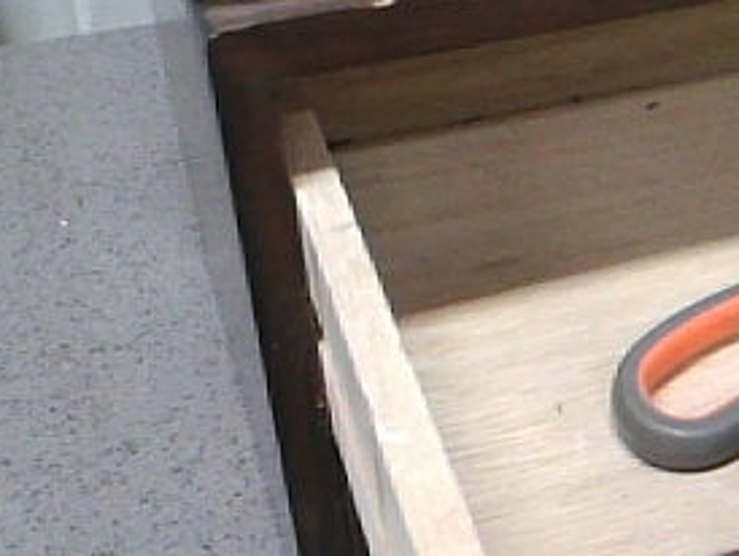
depth margin point [87, 85] over point [489, 373]: 43.0 centimeters.
true distance point [489, 373] to point [543, 260]: 3.8 centimeters.
point [203, 511] ↔ point [284, 371] distance: 17.7 centimeters.
camera distance difference point [203, 511] vs point [543, 260]: 12.8 centimeters.
lens-to-point [451, 349] distance: 29.6 centimeters.
